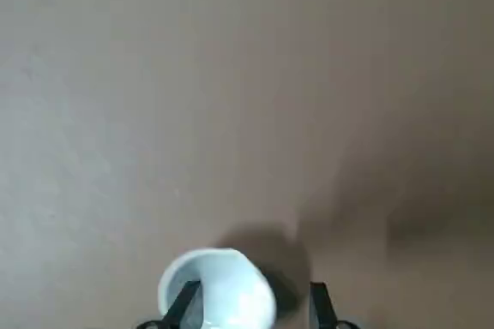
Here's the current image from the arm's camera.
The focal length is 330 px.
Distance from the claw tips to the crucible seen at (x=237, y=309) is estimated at 5 centimeters.
